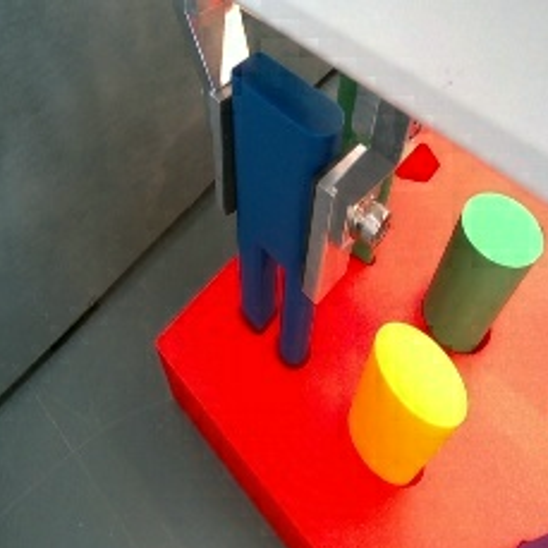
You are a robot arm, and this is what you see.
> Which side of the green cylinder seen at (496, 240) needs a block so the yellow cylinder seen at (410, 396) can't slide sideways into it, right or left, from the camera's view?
left
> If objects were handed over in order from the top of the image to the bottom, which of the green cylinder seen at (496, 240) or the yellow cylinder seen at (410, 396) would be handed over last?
the yellow cylinder
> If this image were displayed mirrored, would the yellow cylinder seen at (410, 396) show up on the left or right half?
left
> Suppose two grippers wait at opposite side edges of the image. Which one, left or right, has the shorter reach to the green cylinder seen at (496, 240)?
right
